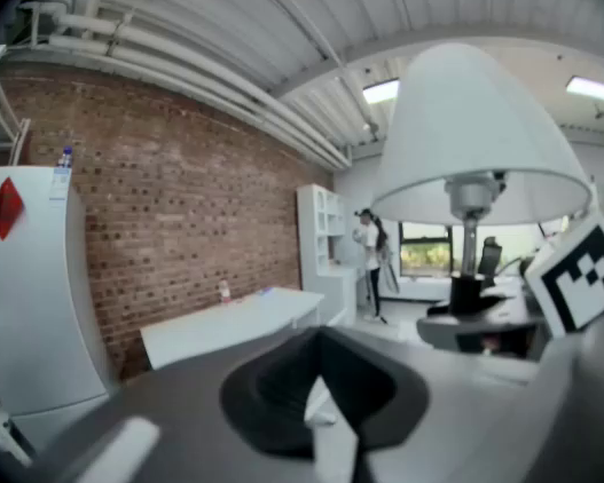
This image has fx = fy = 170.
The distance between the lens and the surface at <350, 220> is 10.2 ft.
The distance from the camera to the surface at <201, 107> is 4.1 ft.
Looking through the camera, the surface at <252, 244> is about 5.7 ft away.
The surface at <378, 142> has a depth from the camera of 8.8 ft.
